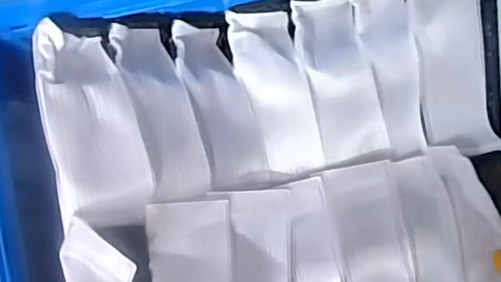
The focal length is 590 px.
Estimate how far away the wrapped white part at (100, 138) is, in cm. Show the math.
Edge pixels: (51, 20), (90, 212)
Physical span ≈ 22.1 cm
Span in pixels = √((90 - 51)² + (212 - 20)²) = 196 px
Depth = focal length × physical span / span in pixels = 590 × 22.1 / 196 = 66.5 cm
